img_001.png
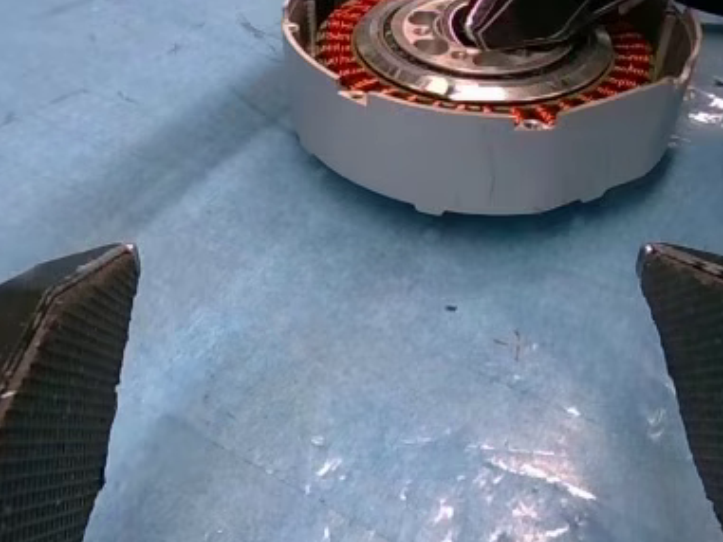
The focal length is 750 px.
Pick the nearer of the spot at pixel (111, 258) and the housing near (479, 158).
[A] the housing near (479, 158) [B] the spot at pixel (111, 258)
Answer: [B] the spot at pixel (111, 258)
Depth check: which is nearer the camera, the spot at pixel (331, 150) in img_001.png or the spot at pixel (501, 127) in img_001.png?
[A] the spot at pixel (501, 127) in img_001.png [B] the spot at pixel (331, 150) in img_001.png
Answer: [A] the spot at pixel (501, 127) in img_001.png
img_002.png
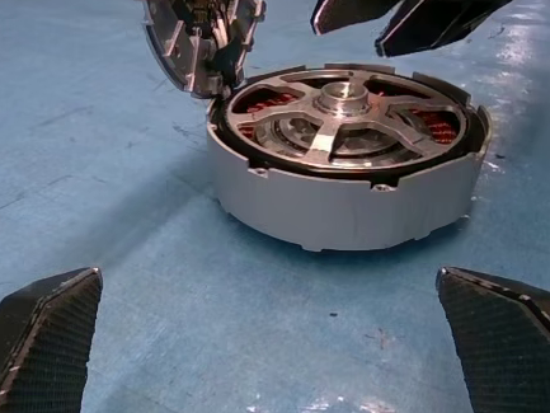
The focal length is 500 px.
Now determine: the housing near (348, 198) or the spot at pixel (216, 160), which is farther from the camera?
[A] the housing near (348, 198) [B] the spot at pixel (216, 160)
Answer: [B] the spot at pixel (216, 160)
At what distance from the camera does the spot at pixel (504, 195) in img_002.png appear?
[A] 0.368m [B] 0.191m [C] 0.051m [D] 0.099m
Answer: [B] 0.191m
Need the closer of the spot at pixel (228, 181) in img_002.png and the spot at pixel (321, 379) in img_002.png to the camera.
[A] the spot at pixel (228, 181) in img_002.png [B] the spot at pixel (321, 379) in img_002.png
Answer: [B] the spot at pixel (321, 379) in img_002.png
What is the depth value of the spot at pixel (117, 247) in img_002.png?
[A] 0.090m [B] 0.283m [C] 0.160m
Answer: [C] 0.160m
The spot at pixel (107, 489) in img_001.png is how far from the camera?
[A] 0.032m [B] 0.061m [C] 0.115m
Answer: [C] 0.115m
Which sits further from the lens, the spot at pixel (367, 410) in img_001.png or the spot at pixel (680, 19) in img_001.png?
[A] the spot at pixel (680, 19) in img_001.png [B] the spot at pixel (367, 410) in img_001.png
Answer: [A] the spot at pixel (680, 19) in img_001.png
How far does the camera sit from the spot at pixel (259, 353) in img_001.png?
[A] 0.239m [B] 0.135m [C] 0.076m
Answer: [B] 0.135m
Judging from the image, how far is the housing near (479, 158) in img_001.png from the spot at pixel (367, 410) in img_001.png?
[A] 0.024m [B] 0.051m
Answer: [B] 0.051m
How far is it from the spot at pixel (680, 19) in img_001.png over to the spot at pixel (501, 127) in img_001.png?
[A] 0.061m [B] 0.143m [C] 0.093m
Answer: [A] 0.061m
